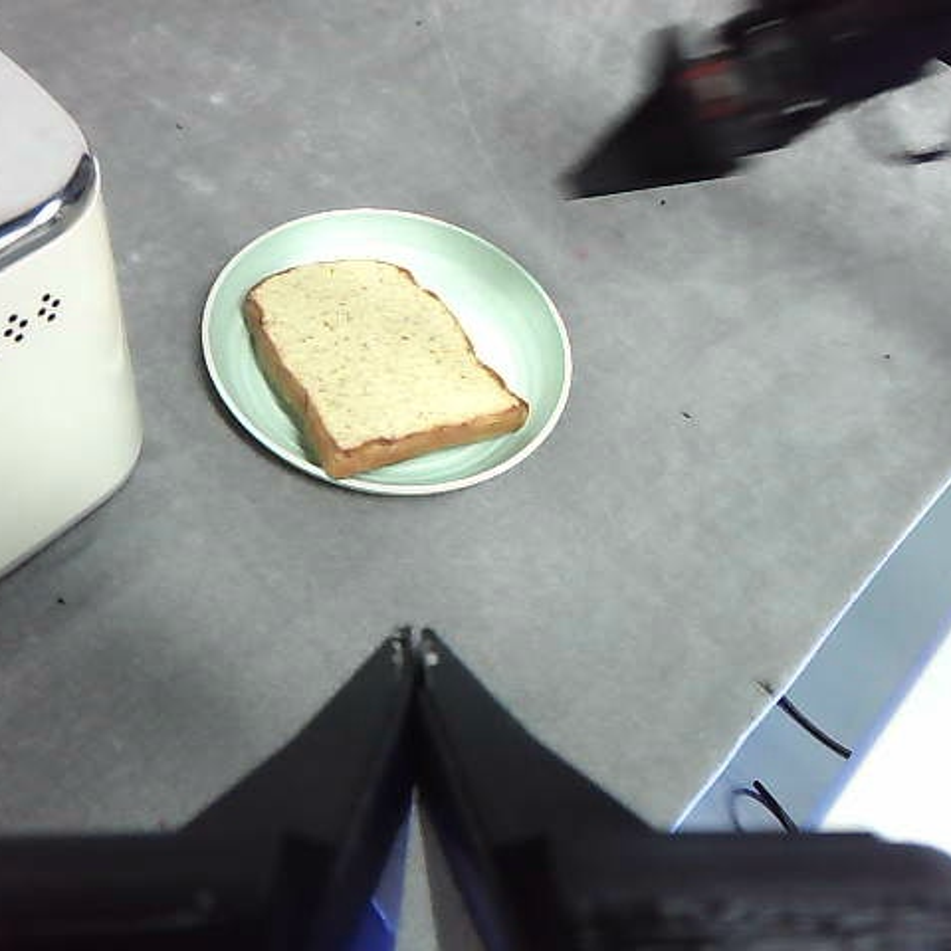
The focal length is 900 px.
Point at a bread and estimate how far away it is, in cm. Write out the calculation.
Pixel: (383, 381)
Edge pixels: (278, 391), (462, 329)
Size in the image = sqrt((462 - 278)^2 + (391 - 329)^2) = 194 px
Physical size ≈ 11.0 cm
Distance = focal length * physical size / size in the image = 900 * 11.0 / 194 = 51.0 cm
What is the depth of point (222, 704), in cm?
38.4
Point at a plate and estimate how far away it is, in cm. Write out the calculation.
Pixel: (514, 327)
Edge pixels: (205, 351), (569, 351)
Size in the image = 569 - 205 = 364 px
Physical size ≈ 20.0 cm
Distance = focal length * physical size / size in the image = 900 * 20.0 / 364 = 49.5 cm
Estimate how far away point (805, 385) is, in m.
0.536
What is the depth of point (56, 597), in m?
0.402
